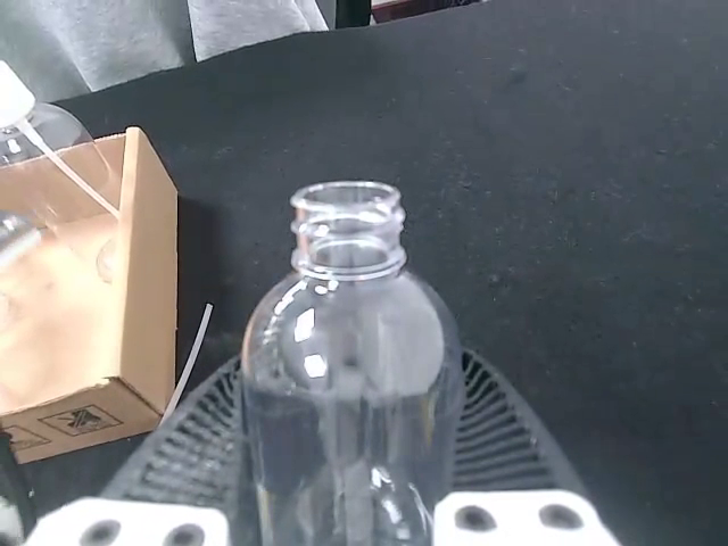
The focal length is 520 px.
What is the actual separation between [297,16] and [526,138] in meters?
0.20

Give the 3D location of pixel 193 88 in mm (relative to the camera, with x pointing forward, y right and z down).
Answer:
(355, -112, -122)

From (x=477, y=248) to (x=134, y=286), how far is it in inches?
6.07

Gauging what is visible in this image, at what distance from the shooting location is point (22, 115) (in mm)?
209

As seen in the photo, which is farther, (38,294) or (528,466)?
(38,294)

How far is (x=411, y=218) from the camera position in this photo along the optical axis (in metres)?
0.26

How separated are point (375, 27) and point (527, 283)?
21.7cm

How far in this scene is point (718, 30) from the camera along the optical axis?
29.1 centimetres

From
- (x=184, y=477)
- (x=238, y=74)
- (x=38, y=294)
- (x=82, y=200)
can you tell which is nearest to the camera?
(x=184, y=477)

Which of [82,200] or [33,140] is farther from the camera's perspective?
[82,200]

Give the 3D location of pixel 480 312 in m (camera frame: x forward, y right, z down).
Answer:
(0.229, 0.054, 0.020)

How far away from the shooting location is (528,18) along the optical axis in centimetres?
32.5

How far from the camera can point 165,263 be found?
258 mm

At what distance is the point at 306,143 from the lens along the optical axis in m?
0.30

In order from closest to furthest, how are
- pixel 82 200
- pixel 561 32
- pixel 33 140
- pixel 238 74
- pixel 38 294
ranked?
pixel 33 140, pixel 82 200, pixel 38 294, pixel 561 32, pixel 238 74

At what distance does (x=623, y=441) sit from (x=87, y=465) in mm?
219

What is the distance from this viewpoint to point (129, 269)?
21.8 cm

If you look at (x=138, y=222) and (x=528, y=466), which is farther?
(x=138, y=222)

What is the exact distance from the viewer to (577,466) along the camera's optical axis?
19.0 cm

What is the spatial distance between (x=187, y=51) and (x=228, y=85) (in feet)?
0.42

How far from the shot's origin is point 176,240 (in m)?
0.28

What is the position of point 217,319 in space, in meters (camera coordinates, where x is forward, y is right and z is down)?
(0.252, -0.068, 0.025)

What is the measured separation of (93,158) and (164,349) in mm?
93
